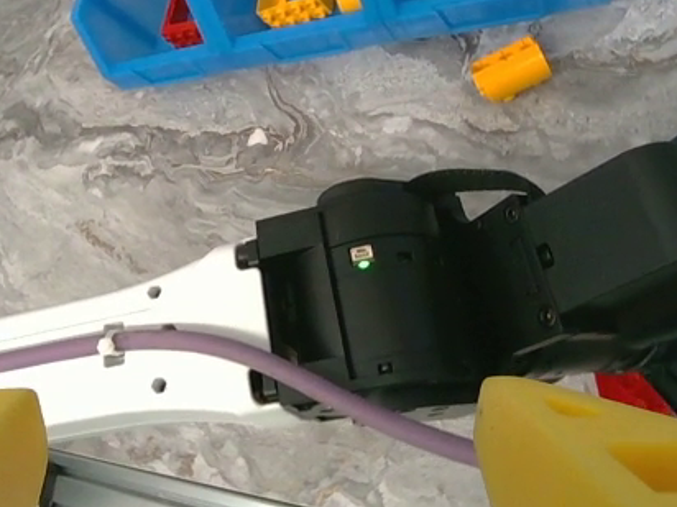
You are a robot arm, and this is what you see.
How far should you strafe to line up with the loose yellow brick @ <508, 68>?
Around 178 millimeters right.
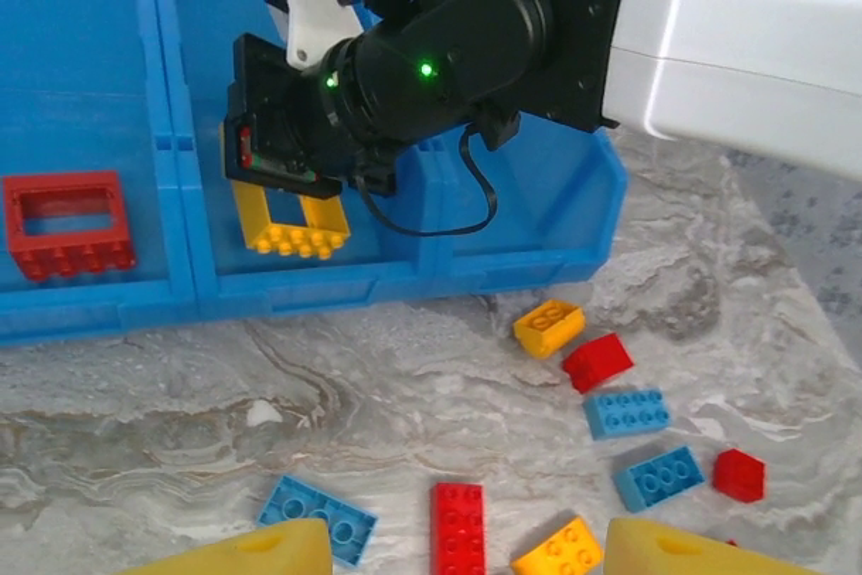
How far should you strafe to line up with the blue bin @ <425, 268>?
Around 28 millimeters left.
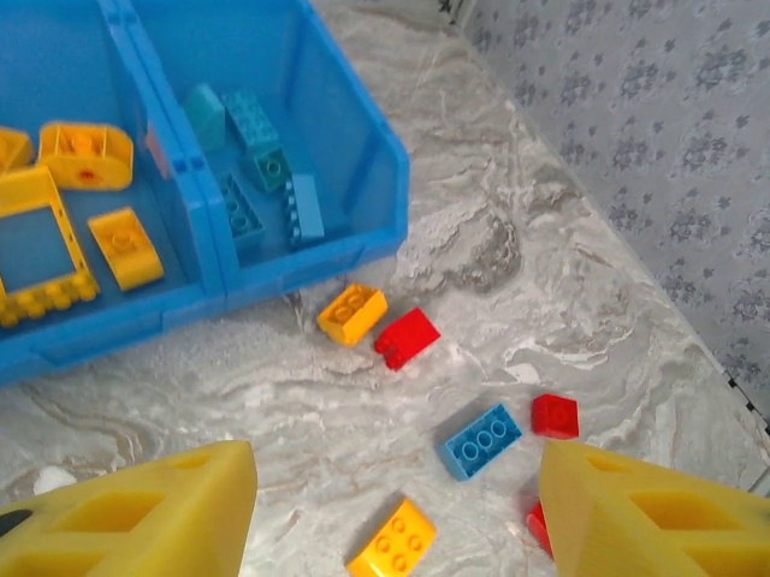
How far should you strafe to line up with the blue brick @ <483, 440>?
Around 69 millimeters right.
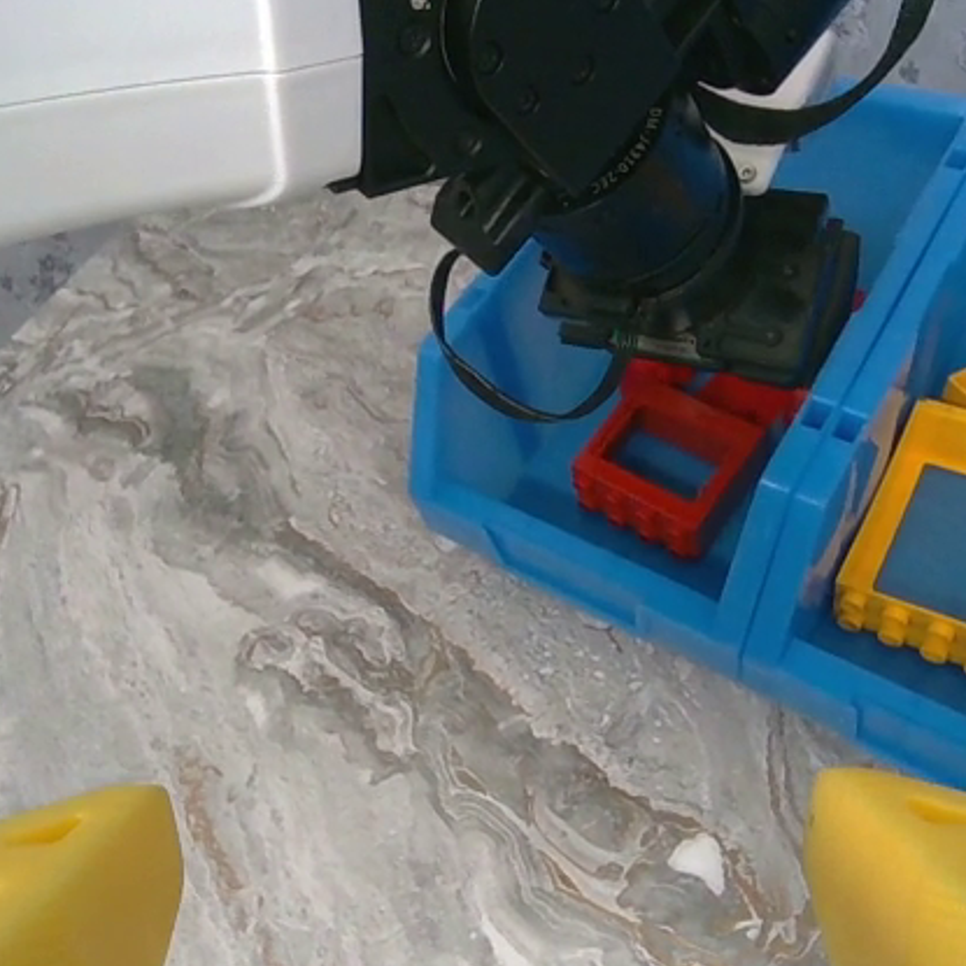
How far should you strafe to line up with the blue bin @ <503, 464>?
Around 11 millimeters right.
